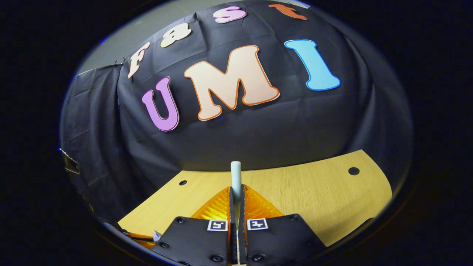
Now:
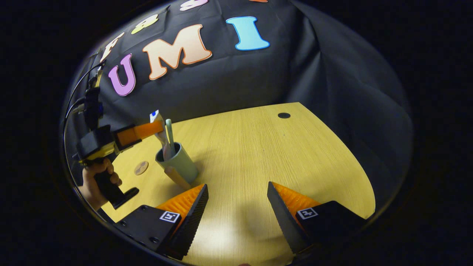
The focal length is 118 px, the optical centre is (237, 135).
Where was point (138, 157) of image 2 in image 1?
[185, 207]
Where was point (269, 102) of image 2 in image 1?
[335, 153]
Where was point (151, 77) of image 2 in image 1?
[201, 116]
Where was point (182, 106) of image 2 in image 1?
[240, 155]
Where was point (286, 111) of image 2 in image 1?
[355, 165]
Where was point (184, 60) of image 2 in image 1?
[244, 99]
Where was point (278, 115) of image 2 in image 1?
[348, 171]
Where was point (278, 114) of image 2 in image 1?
[348, 170]
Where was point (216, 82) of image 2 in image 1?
[285, 132]
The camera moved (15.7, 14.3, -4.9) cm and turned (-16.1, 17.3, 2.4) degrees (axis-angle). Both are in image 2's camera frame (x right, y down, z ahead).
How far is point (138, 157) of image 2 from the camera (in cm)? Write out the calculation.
Match in image 1: (185, 207)
Lens distortion: too large to triangulate
Depth by eye ≈ 42.9 cm
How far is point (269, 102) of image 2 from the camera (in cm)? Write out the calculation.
Match in image 1: (335, 153)
Lens distortion: too large to triangulate
Depth by eye ≈ 59.9 cm
